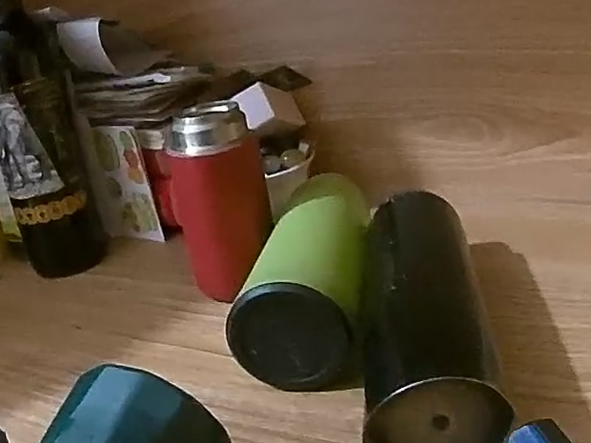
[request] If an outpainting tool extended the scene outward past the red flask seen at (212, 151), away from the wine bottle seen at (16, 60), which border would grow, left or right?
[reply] right
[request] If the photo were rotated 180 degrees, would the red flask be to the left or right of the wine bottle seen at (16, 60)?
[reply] left
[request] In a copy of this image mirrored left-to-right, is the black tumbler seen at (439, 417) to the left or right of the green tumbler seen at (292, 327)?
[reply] left
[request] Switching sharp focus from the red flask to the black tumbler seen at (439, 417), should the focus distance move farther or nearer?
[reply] nearer
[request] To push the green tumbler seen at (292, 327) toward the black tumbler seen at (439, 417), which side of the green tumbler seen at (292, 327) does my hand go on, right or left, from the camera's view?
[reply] left
